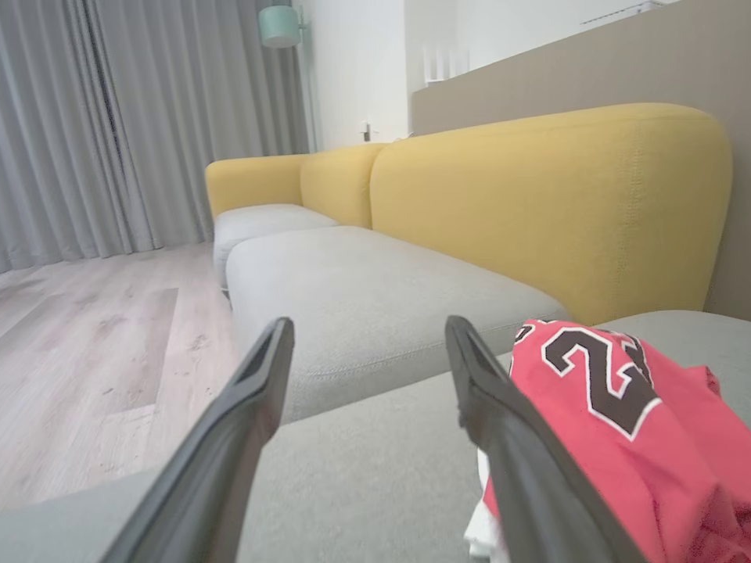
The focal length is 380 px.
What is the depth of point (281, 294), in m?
0.780
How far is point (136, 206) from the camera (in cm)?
304.0
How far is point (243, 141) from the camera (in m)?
3.214
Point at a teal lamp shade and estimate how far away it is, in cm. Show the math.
Pixel: (281, 26)
Edge pixels: (259, 28), (300, 24)
Size in the image = √((300 − 259)² + (28 − 24)²) = 41 px
Physical size ≈ 28.9 cm
Depth = focal length × physical size ÷ size in the image = 380 × 28.9 ÷ 41 = 267.9 cm
